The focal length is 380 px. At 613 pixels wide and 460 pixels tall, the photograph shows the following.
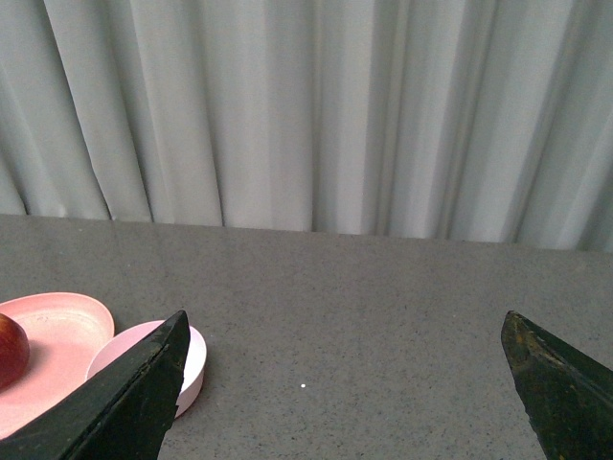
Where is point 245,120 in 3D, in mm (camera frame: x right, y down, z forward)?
(-101, -189, 629)

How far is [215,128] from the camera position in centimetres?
65.3

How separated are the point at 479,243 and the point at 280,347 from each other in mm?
426

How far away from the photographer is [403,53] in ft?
1.956

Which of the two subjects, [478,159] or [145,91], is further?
[478,159]

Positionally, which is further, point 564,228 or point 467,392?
point 564,228

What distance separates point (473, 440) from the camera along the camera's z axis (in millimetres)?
371

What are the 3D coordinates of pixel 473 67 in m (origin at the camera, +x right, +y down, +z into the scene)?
(0.262, -0.263, 0.596)

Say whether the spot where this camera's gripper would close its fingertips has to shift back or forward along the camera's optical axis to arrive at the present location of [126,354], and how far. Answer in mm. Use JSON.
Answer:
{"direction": "back", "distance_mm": 20}

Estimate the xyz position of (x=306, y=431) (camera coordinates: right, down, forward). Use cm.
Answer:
(-0.1, 19.6, 37.8)

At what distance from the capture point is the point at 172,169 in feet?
2.206

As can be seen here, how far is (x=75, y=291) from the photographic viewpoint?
57.2 centimetres

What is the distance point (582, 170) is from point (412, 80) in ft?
1.031

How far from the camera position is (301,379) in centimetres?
43.4

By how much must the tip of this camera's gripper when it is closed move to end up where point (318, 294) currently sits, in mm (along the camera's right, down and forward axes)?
(9, 66, 462)

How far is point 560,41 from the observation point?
20.88 inches

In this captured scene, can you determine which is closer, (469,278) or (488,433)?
(488,433)

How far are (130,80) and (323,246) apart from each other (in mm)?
425

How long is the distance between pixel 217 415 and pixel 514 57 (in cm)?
63.4

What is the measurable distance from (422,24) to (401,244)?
1.161 feet

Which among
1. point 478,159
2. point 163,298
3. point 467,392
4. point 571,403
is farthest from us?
point 478,159

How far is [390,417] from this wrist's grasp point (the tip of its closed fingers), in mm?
345

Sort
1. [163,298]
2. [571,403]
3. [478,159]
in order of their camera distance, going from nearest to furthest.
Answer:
1. [571,403]
2. [163,298]
3. [478,159]

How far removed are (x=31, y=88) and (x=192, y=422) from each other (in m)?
0.588

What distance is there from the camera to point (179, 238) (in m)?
0.702

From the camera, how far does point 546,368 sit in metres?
0.083

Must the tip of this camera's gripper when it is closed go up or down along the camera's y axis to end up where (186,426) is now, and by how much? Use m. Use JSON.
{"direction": "down", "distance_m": 0.172}
